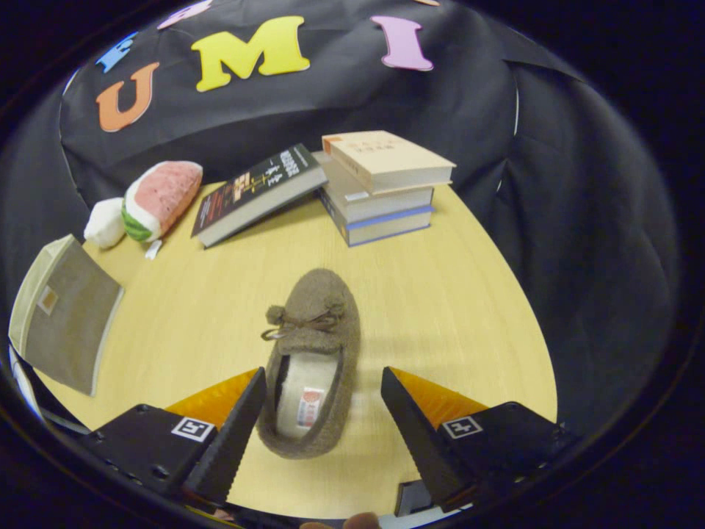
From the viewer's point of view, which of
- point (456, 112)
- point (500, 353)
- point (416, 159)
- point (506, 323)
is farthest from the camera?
point (456, 112)

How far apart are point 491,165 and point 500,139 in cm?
14.3

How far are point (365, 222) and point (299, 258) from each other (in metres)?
0.12

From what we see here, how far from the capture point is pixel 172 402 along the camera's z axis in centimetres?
16.9

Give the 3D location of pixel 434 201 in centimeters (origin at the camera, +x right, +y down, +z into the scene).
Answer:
(18.9, -16.4, 50.2)

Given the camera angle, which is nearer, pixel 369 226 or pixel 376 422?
pixel 376 422

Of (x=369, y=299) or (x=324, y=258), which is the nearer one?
(x=369, y=299)

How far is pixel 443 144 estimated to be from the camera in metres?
0.69

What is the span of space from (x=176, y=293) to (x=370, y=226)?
1.119 ft

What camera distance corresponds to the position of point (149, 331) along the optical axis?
240 mm

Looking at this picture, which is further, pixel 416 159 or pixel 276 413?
pixel 416 159

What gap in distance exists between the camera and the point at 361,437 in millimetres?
167

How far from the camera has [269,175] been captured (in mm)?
392

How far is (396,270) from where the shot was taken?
0.35 meters

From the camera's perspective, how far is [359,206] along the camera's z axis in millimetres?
349

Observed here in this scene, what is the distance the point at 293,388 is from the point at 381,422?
0.317 feet

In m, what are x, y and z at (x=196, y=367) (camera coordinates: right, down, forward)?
(-0.186, 0.145, 0.213)

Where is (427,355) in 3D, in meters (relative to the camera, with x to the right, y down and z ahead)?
(0.087, 0.117, 0.241)

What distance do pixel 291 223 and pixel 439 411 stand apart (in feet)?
1.39

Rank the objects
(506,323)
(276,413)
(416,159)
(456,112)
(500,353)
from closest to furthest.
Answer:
(276,413), (500,353), (506,323), (416,159), (456,112)

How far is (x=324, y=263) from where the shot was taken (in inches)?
14.05

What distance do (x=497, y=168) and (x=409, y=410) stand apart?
987 millimetres

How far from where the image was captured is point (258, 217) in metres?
0.39
